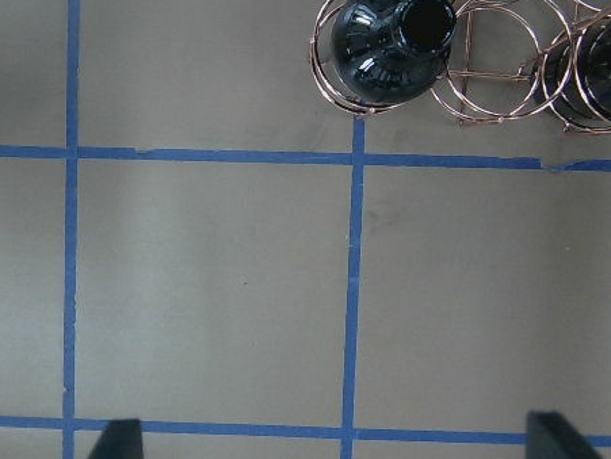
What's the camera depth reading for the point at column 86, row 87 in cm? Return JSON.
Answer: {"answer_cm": 51.9}
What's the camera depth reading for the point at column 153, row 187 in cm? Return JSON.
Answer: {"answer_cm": 52.9}
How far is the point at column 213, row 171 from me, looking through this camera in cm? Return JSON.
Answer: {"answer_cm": 52.8}
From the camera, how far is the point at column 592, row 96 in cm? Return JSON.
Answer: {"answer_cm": 41.1}
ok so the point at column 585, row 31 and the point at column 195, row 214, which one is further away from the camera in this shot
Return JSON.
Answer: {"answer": "point at column 195, row 214"}
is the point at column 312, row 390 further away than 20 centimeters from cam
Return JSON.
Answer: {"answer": true}
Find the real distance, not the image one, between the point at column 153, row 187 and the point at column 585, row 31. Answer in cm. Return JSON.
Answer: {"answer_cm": 35.0}
